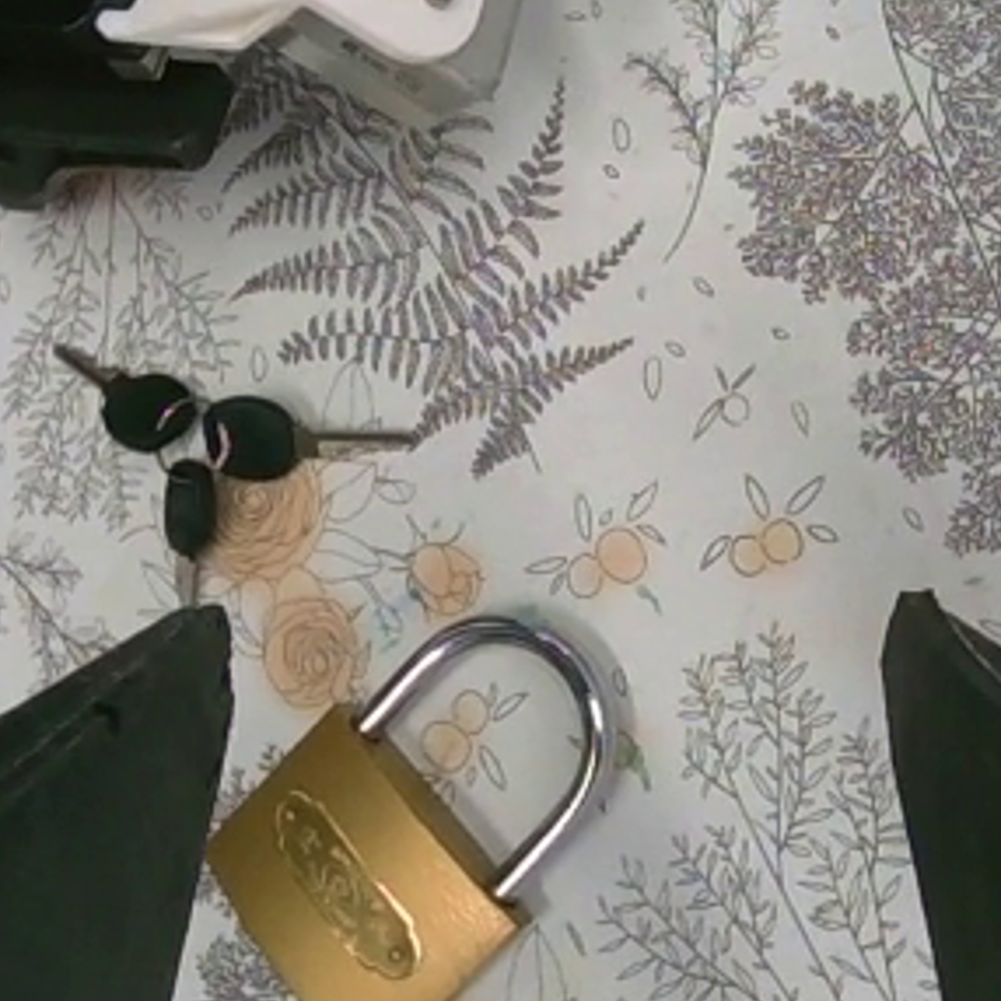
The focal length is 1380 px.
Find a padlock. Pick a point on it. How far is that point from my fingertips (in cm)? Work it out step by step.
Where the fingertips would meet: pixel (558, 637), depth ≈ 14.9 cm
Padlock: pixel (355, 880), depth ≈ 30.3 cm
Forward = object depth - fingertip depth = 30.3 - 14.9 = 15.4 cm
Right of the fingertips ≈ -4.6 cm
Down from the fingertips ≈ 7.4 cm
Total distance = √(forward² + right² + down²) = √(15.4² + (-4.6)² + 7.4²) = 17.7 cm
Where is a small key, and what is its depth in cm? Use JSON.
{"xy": [145, 407], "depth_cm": 35.1}
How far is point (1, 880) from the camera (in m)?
0.091
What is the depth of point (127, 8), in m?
0.256
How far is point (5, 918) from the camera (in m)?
0.092
